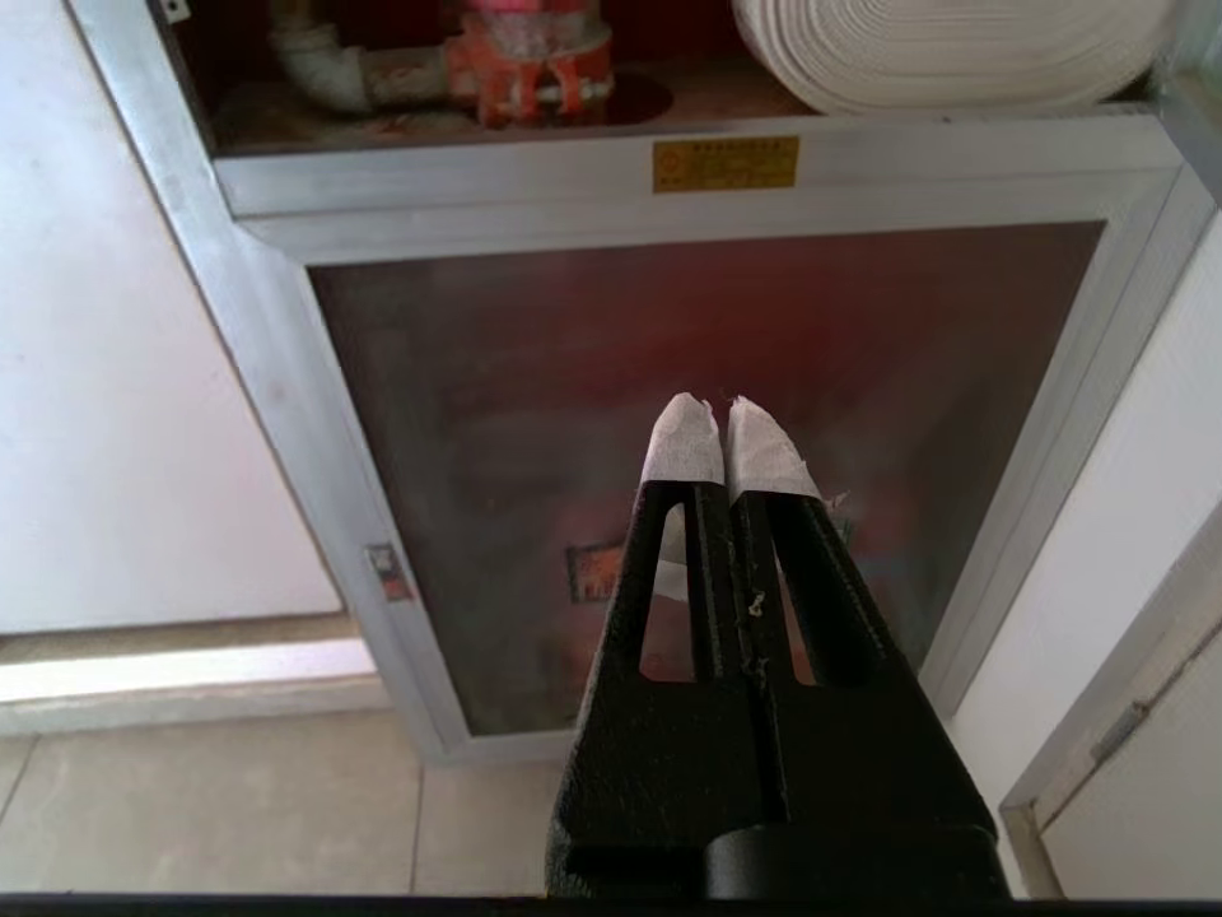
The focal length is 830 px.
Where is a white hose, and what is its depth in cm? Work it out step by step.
Position in the image: (864, 55)
Opposite edges: (756, 56), (1152, 56)
Size in pixels = 1152 - 756 = 396 px
Real size ≈ 25.6 cm
Depth = focal length × real size / size in pixels = 830 × 25.6 / 396 = 53.7 cm
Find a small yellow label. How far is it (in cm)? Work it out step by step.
Position in the image: (733, 163)
Opposite edges: (653, 167), (796, 161)
Size in pixels = √((796 - 653)² + (167 - 161)²) = 143 px
Real size ≈ 9.0 cm
Depth = focal length × real size / size in pixels = 830 × 9.0 / 143 = 52.2 cm
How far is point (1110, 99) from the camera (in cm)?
54.3
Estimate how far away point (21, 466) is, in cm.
93.9
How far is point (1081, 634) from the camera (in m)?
0.788
